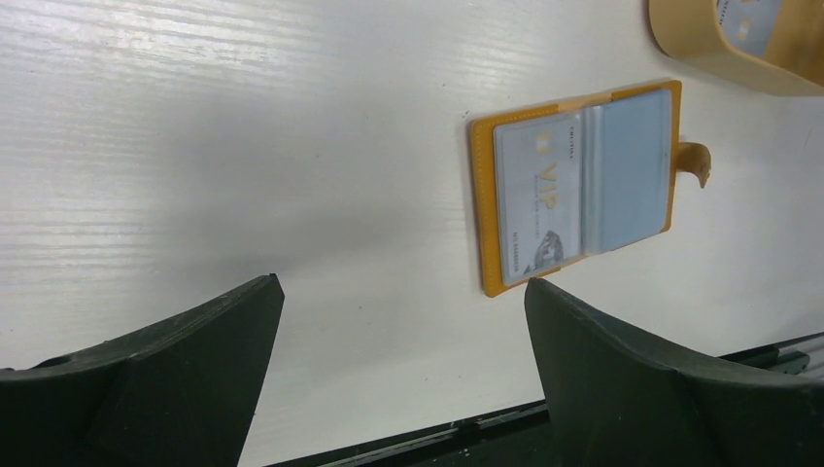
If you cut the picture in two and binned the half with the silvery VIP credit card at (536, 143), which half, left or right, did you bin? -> right
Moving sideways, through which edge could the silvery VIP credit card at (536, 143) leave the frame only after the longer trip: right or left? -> left
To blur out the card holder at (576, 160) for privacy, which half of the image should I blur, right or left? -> right
